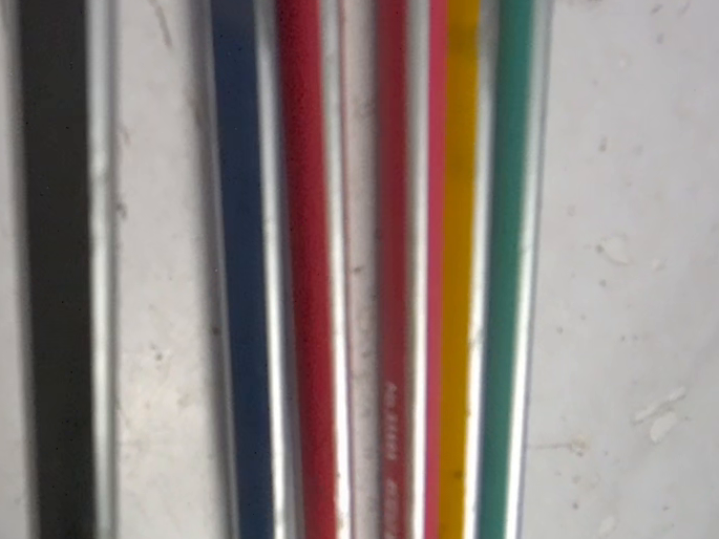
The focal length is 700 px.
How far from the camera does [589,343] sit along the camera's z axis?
0.130 metres

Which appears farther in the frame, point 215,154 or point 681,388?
point 681,388

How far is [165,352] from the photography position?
0.274 feet

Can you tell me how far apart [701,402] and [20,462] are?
0.394ft

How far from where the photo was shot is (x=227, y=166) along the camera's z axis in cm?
8.2

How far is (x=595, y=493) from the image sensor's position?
5.54 inches

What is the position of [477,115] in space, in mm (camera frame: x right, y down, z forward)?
(12, -17, 98)

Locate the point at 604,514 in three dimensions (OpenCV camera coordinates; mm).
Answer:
(39, 41, 144)

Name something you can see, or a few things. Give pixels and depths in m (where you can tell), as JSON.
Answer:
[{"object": "black pencil", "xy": [65, 259]}, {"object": "coloured pencils", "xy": [395, 364], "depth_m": 0.103}]

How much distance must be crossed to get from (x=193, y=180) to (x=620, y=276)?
74 millimetres

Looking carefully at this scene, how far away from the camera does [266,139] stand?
82mm

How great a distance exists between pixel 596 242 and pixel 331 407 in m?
0.050

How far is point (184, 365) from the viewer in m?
0.086

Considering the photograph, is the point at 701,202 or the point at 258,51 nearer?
the point at 258,51

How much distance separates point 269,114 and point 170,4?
0.051 ft

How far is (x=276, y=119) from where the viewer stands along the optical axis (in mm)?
84

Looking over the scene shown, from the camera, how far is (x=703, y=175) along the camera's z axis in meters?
0.135
